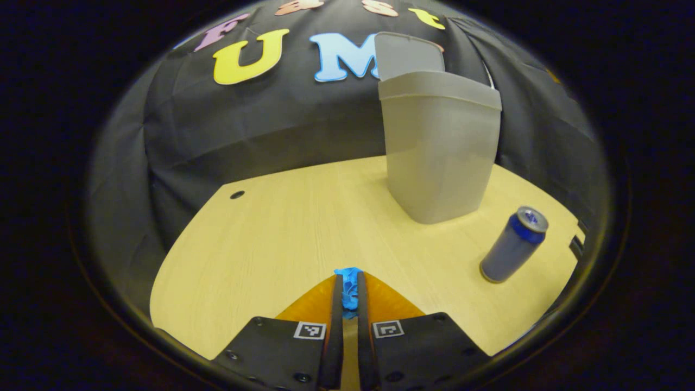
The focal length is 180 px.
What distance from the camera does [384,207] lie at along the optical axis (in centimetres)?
37.8

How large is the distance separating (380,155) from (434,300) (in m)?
0.682

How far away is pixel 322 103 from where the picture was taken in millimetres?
564

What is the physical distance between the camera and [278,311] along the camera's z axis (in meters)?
0.176

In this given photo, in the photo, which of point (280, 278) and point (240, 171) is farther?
point (240, 171)

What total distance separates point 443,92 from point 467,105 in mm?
52

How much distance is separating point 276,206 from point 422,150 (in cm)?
36.7

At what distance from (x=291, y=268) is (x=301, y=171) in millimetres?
479

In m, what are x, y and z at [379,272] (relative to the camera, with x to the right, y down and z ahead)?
(0.049, 0.119, 0.229)

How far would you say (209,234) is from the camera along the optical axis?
332 mm

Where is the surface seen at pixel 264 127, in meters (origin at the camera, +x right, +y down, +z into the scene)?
(-0.313, -0.322, 0.570)

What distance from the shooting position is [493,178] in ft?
1.487

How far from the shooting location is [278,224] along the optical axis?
35.8 centimetres

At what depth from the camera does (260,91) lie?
18.85 inches

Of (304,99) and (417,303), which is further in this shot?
(304,99)

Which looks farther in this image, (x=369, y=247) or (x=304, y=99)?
(x=304, y=99)

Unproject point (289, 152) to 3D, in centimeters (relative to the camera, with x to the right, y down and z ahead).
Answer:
(-22.7, -22.3, 65.3)

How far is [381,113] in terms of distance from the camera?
61.4 cm

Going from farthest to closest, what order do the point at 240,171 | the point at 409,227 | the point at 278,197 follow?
the point at 240,171
the point at 278,197
the point at 409,227

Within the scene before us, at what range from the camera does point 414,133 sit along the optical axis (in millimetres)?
248

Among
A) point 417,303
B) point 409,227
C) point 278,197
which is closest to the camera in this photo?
point 417,303

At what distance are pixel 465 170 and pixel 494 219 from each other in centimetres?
17.0

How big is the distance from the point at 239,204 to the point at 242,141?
12.71 inches
